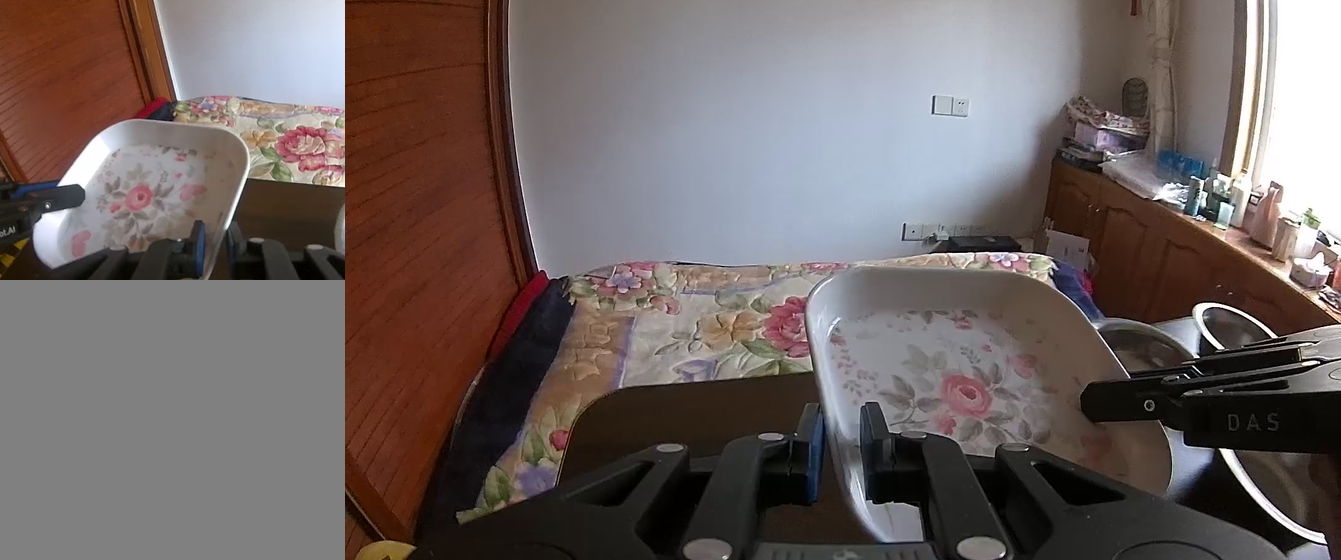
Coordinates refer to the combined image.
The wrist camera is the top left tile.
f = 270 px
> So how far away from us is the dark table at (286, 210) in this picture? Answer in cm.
25.3 cm, roughly.
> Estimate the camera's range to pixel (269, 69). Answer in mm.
Looks like 1836 mm.
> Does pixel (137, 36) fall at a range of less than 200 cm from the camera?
yes
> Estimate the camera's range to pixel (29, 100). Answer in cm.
Pixel (29, 100) sits about 75.1 cm away.
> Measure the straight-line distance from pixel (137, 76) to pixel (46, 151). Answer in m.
It's about 0.536 m.
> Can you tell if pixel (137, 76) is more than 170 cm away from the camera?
no
